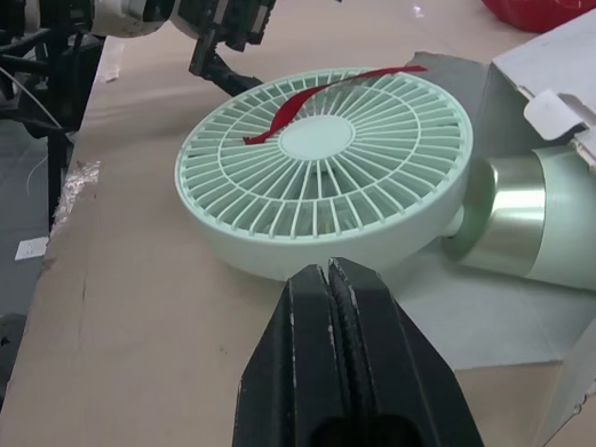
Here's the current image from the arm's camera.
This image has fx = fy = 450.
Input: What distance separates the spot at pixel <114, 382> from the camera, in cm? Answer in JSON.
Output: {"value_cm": 20.2}
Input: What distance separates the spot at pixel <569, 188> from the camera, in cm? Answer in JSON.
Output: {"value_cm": 18.8}
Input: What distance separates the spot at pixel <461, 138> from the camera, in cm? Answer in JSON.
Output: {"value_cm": 19.2}
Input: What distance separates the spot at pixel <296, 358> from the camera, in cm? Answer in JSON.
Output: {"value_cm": 6.2}
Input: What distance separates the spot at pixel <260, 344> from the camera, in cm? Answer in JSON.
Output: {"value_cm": 6.9}
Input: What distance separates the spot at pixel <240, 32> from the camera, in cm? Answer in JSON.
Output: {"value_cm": 30.8}
